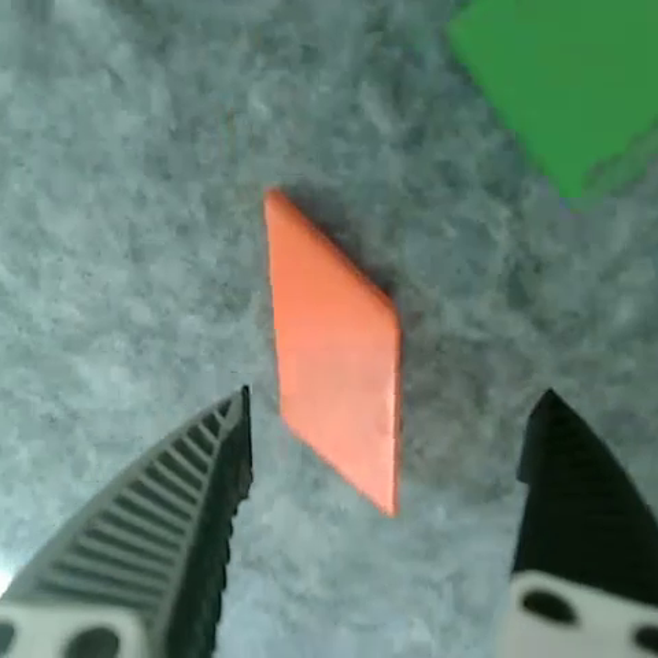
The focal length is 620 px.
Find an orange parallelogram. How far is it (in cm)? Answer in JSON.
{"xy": [335, 357], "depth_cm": 13.6}
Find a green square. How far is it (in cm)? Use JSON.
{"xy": [584, 74], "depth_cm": 11.3}
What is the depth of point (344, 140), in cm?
12.4
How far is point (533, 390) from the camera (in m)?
0.148
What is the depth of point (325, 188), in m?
0.128
